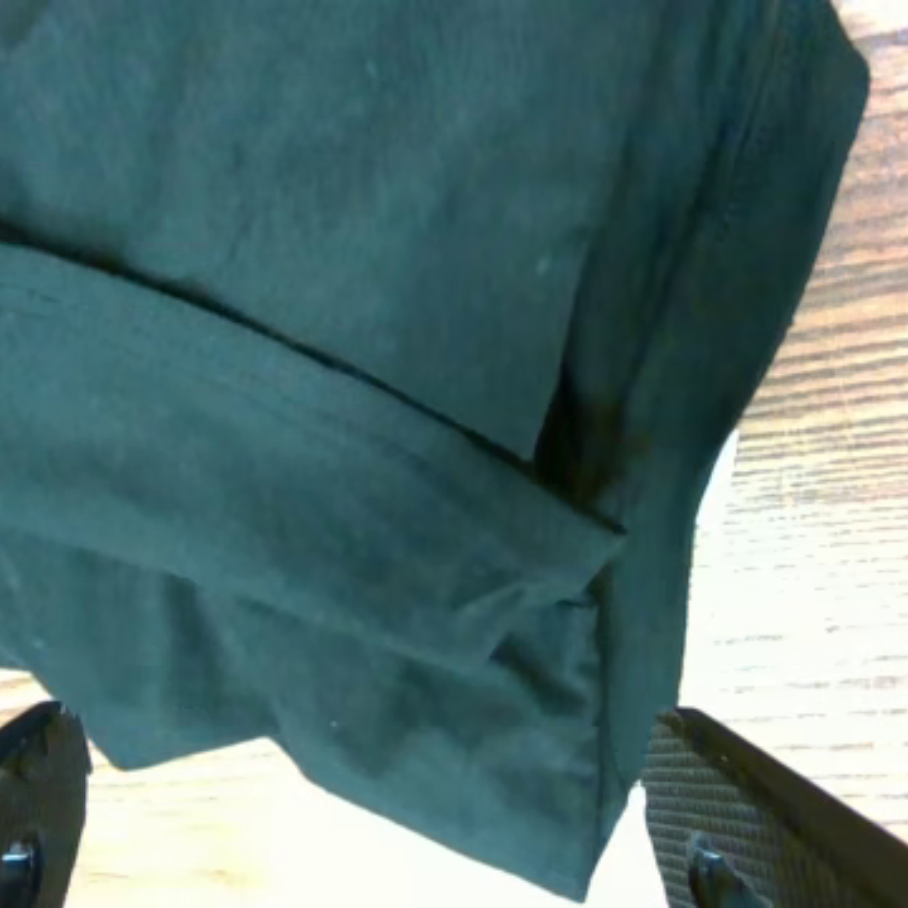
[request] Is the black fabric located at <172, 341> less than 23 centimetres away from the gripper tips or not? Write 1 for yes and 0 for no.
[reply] 1
